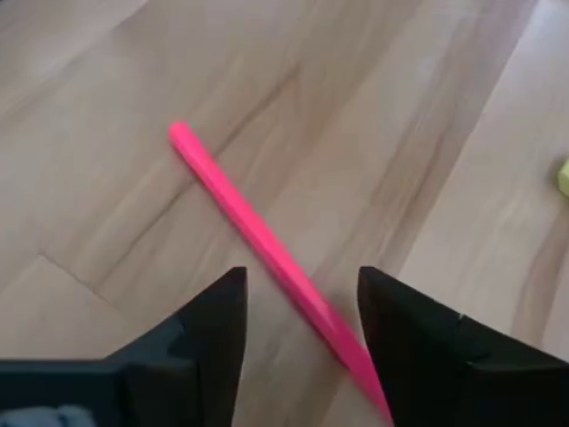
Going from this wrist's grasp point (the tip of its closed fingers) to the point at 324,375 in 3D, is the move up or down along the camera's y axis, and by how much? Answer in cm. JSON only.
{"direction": "down", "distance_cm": 2.7}

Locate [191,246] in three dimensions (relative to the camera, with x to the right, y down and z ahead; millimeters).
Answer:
(-29, 10, 120)

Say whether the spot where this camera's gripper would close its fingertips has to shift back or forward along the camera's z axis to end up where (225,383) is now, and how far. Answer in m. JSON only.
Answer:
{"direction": "back", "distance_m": 0.034}

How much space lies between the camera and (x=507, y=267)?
133mm

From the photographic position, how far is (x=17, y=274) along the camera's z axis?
108 millimetres

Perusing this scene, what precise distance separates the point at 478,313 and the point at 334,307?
0.05 meters

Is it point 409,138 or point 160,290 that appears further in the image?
point 409,138

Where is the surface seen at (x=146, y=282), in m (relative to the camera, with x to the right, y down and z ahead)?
(-0.042, 0.021, 0.113)

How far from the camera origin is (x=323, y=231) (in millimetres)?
128

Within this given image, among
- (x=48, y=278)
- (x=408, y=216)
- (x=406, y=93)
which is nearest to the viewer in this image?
(x=48, y=278)

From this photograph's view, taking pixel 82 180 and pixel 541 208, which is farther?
pixel 541 208

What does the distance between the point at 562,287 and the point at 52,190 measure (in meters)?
0.17

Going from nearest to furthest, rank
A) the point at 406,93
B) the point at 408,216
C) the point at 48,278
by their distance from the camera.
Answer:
the point at 48,278, the point at 408,216, the point at 406,93

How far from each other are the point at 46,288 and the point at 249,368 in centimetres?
6.3

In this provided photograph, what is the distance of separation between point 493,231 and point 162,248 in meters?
0.11

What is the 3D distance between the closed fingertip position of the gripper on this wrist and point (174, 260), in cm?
4.0

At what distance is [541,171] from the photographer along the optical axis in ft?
0.50

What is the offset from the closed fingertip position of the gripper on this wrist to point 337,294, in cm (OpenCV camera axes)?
(1.1, 0.6, 1.1)

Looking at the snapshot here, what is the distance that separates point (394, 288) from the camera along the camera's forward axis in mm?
90

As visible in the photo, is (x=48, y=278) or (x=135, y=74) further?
(x=135, y=74)

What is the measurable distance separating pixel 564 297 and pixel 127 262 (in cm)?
14.3

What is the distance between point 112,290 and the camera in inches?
4.35

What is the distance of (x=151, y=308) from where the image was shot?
0.361ft

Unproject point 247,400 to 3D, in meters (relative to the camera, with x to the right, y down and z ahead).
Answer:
(-0.010, 0.051, 0.104)

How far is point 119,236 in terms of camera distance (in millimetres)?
117

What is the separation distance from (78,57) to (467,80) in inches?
6.32

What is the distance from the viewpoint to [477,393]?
5.7 centimetres
